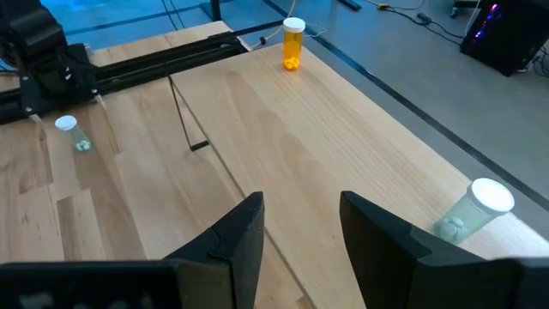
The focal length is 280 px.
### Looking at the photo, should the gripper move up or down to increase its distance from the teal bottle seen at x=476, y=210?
up

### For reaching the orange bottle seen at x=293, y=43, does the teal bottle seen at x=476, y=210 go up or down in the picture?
up

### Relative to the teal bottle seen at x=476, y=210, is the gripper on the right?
no

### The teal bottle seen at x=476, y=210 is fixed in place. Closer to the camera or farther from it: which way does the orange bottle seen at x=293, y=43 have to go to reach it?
closer

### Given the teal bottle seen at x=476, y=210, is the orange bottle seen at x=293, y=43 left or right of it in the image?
left

